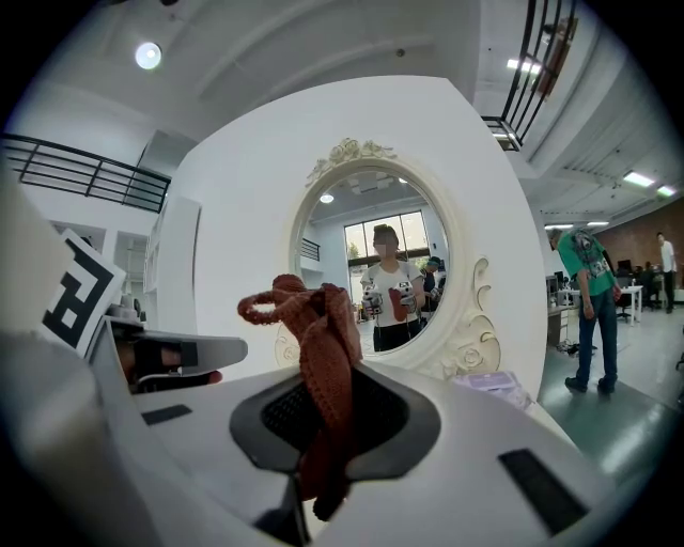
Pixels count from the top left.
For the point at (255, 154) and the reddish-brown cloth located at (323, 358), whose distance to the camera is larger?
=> point at (255, 154)
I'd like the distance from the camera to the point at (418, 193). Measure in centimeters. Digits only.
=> 35.6
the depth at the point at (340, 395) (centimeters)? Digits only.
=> 7.8
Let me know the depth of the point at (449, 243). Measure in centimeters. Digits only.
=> 31.9
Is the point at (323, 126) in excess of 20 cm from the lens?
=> yes
